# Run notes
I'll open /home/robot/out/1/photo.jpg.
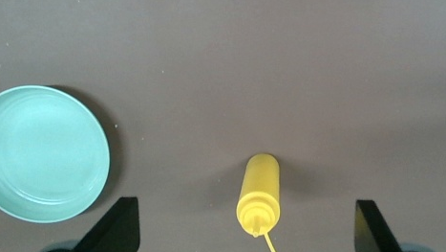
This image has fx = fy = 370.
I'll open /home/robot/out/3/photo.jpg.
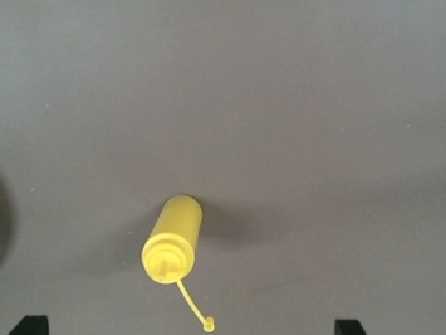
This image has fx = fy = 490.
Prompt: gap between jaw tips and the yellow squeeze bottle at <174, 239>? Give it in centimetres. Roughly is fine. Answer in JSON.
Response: {"estimate_cm": 28}

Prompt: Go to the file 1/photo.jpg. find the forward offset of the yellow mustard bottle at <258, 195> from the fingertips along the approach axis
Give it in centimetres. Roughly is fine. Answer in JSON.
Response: {"estimate_cm": 23}

